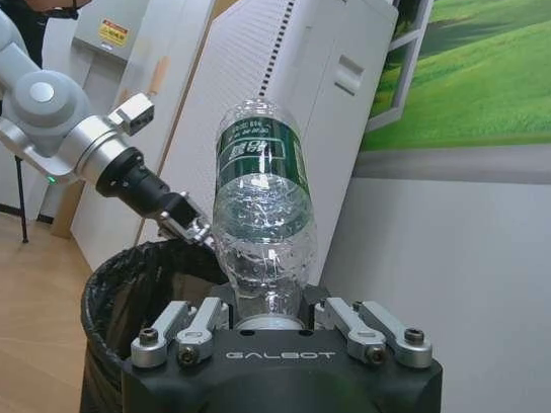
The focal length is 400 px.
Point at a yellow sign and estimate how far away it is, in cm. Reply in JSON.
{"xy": [111, 31], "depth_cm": 299.0}
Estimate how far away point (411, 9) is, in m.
1.217
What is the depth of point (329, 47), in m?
0.866
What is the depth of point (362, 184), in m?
1.179
